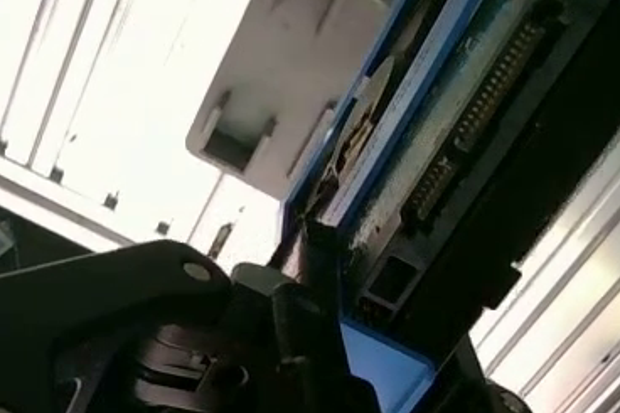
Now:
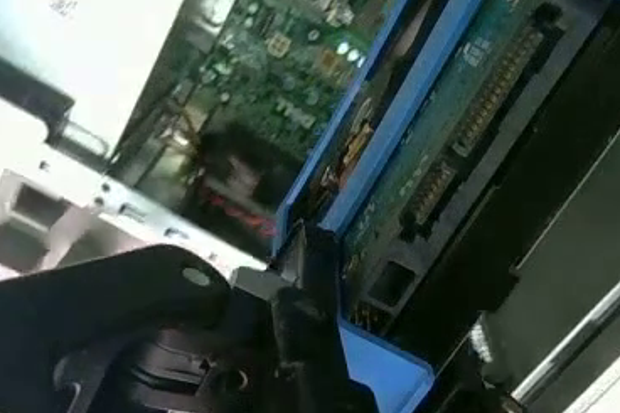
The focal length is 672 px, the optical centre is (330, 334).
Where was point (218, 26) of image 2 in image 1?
out of view
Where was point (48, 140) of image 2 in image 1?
out of view
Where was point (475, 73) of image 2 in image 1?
moved
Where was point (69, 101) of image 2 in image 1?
out of view
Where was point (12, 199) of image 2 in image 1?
out of view
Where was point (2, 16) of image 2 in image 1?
out of view
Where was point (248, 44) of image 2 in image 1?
out of view
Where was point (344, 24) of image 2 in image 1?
out of view
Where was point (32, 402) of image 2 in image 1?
on the gripper
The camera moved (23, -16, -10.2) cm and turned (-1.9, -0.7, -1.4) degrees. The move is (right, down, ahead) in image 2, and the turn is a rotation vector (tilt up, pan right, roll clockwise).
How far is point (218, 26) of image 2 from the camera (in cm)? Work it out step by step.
In image 1: out of view, so can't triangulate
Estimated depth ≈ 39.7 cm
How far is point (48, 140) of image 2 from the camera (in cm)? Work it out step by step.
In image 1: out of view, so can't triangulate
Estimated depth ≈ 28.5 cm
